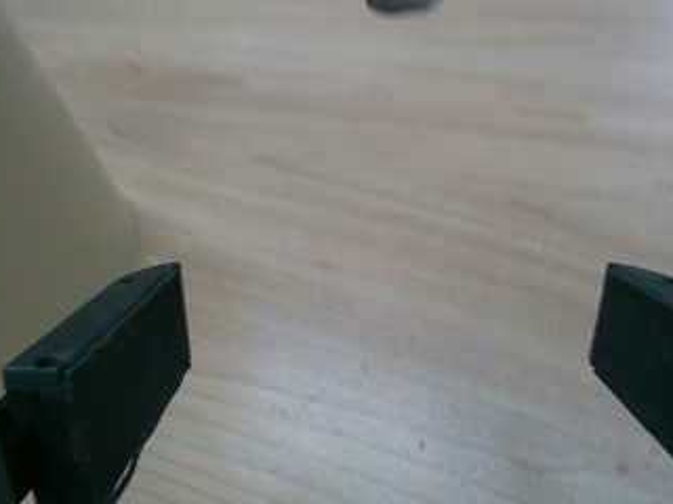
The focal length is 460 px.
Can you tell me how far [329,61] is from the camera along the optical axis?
25.8 cm

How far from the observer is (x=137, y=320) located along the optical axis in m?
0.075

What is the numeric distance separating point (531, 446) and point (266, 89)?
0.211 metres

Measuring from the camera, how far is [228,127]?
23.8 cm

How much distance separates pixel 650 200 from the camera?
176mm

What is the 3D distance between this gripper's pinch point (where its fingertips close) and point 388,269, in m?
0.064

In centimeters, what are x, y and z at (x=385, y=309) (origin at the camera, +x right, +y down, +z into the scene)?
(1.8, 2.1, 16.6)

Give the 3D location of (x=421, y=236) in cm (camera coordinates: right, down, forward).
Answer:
(3.4, -0.6, 18.2)

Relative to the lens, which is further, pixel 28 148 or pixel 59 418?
pixel 28 148

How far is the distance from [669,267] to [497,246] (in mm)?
60

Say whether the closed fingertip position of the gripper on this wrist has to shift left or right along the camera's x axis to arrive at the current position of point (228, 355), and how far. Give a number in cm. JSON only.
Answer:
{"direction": "left", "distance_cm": 5.1}

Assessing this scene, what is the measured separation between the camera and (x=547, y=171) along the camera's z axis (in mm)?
191

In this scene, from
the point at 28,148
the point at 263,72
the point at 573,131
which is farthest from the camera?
the point at 263,72

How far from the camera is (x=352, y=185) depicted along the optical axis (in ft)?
0.664

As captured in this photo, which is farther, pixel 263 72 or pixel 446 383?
pixel 263 72

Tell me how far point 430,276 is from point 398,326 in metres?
0.024

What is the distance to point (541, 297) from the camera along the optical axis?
0.525 ft

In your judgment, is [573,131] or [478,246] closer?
[478,246]

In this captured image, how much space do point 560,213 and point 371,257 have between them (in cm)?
7.7

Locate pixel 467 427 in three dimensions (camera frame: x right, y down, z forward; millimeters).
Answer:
(41, 54, 139)

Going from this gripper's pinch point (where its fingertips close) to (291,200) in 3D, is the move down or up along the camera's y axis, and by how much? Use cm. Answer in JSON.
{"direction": "up", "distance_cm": 2.9}

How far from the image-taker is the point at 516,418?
13.9cm

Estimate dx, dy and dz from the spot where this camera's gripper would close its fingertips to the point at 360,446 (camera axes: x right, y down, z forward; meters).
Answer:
(-0.005, 0.054, 0.029)

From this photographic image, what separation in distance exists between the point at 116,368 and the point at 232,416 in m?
0.091

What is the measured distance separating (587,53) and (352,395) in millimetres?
211

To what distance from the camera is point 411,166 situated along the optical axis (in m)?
0.203

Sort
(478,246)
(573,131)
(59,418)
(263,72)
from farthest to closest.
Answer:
1. (263,72)
2. (573,131)
3. (478,246)
4. (59,418)
